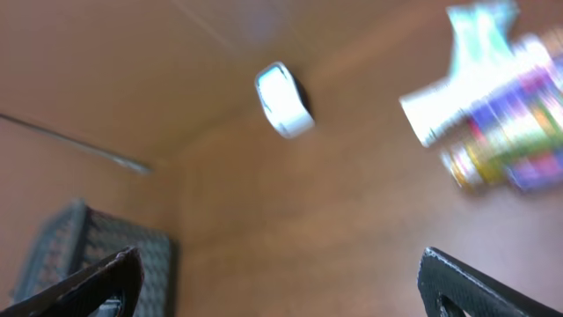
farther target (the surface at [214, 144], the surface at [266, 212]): The surface at [214, 144].
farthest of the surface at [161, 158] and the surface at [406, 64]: The surface at [161, 158].
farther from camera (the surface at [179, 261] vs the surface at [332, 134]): The surface at [179, 261].
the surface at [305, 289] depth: 51.0 centimetres.
